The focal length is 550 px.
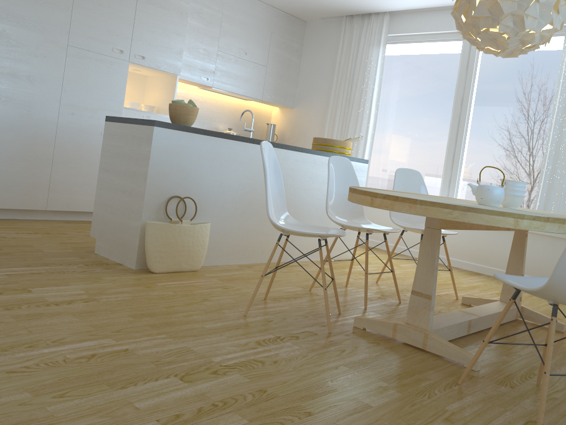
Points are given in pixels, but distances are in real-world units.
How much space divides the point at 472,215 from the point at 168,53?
411 centimetres

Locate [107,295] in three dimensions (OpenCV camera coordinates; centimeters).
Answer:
(-89, 42, 285)

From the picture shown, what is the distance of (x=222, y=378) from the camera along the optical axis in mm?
2008

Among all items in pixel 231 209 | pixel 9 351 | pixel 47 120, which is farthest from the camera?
pixel 47 120

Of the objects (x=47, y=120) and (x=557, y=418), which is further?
(x=47, y=120)

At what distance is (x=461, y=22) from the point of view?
307 centimetres

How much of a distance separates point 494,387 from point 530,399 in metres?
0.14

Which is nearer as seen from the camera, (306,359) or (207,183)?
(306,359)

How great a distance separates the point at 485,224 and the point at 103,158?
264cm

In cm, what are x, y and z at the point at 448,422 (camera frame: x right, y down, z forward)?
(56, 71, 190)

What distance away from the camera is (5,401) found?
1635mm

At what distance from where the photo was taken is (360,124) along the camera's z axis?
6.41 metres

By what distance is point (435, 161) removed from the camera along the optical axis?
5958mm

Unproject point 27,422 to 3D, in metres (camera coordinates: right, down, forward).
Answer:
(-0.69, 0.56, 1.54)

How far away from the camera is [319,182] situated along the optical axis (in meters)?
4.73

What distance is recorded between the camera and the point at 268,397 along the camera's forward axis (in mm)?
1899

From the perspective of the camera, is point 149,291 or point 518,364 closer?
point 518,364

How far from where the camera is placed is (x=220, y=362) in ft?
7.07

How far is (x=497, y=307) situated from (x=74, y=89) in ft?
12.7

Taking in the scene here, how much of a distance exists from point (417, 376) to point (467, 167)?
12.6 feet

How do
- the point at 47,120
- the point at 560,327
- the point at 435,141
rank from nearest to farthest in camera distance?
the point at 560,327 → the point at 47,120 → the point at 435,141

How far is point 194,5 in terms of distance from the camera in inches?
231

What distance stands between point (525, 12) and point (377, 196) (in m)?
1.38
